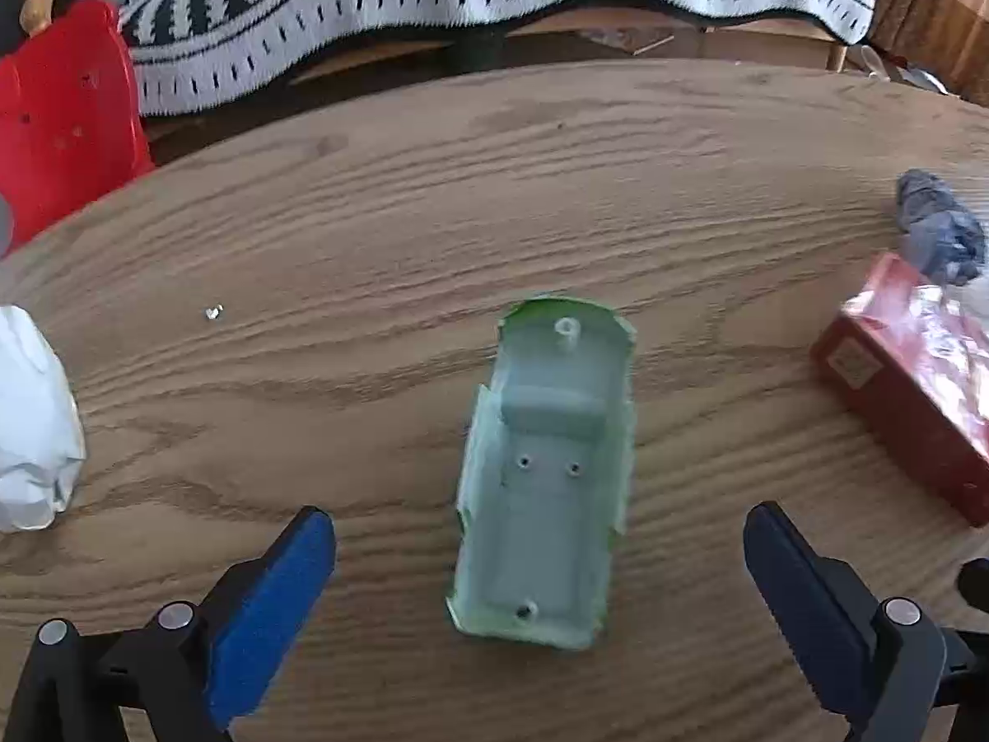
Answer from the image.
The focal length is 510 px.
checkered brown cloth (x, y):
Not found.
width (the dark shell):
No dark shell in view.
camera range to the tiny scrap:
16.3 cm.
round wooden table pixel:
(384, 218)
